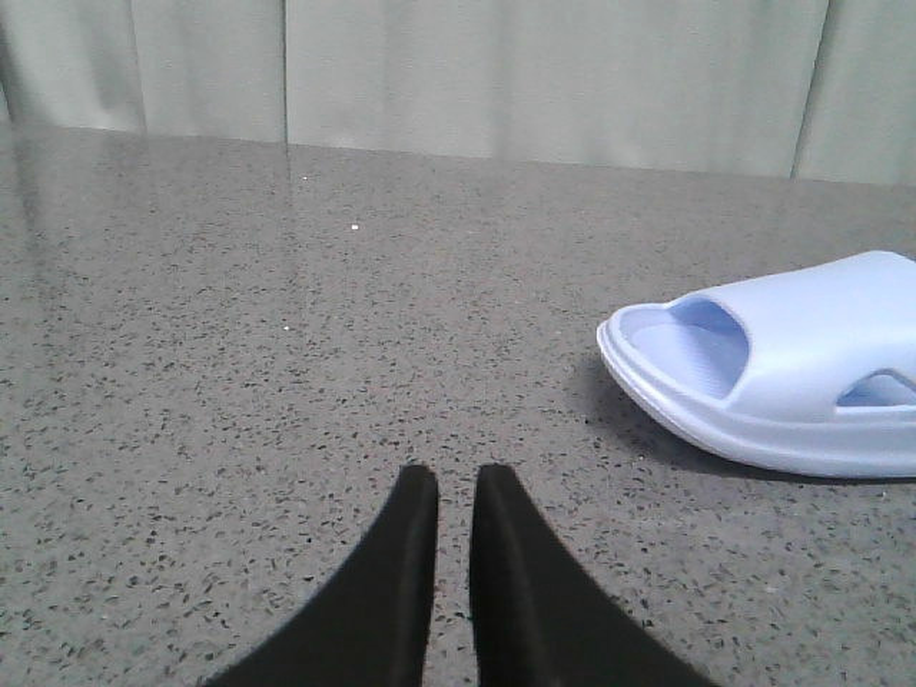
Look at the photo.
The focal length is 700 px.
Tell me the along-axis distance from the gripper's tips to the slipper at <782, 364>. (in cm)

12.0 centimetres

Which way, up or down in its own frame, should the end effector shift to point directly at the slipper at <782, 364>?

down

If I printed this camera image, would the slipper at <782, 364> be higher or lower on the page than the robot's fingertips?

higher

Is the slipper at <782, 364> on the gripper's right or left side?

right

